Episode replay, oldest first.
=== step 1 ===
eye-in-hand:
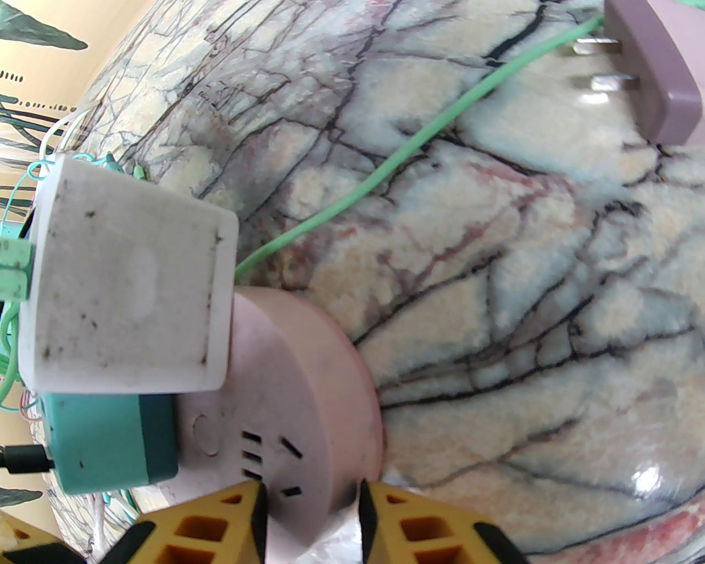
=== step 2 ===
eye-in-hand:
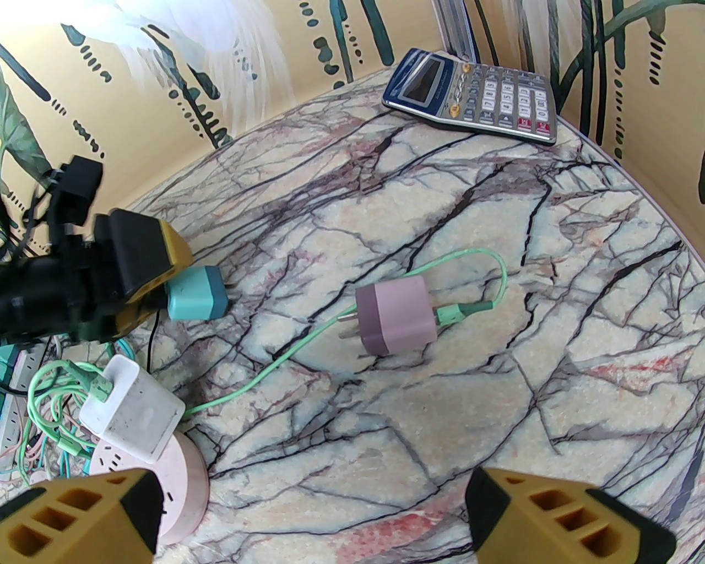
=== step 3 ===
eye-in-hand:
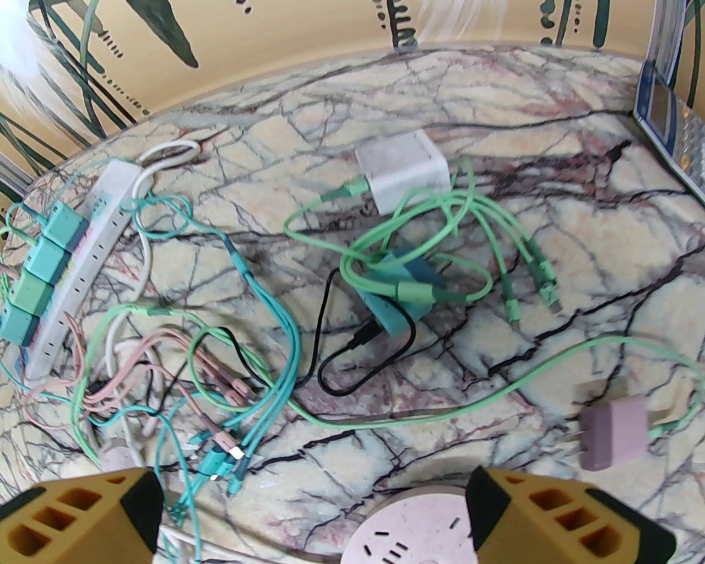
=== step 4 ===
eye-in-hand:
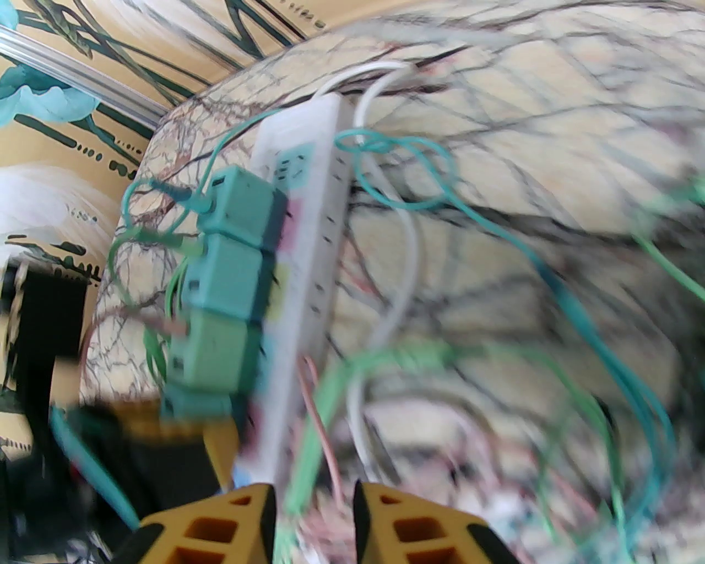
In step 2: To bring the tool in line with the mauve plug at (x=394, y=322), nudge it right.
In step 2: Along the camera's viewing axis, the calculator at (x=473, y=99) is 31.3 cm out.
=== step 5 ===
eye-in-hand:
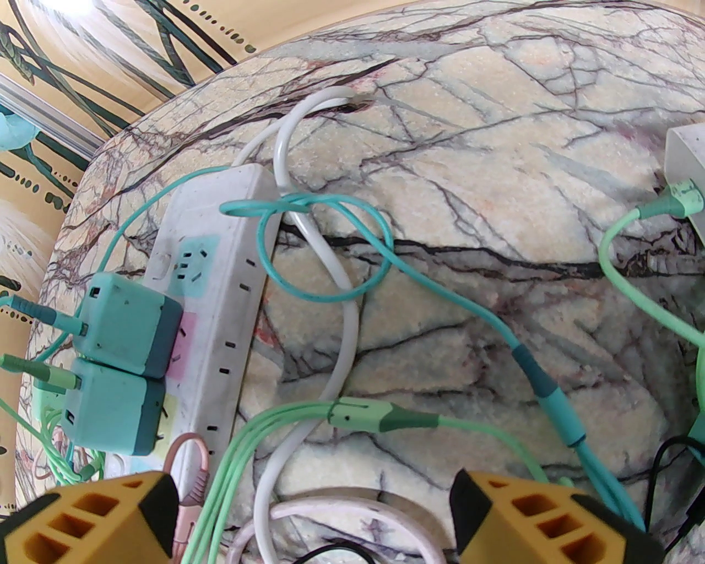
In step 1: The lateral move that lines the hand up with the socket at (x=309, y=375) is 0.4 cm to the left.
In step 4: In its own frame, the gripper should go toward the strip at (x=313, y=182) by 0.5 cm to the left and 4.0 cm up.
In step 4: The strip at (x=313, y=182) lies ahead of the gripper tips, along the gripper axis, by 16.5 cm.
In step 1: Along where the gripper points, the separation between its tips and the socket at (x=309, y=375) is 1.0 cm.
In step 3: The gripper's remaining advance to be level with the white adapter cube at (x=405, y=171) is 18.6 cm.
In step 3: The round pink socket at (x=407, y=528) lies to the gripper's right.
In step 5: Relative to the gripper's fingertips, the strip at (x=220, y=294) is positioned 4.8 cm to the left, 0.3 cm up and 9.2 cm forward.
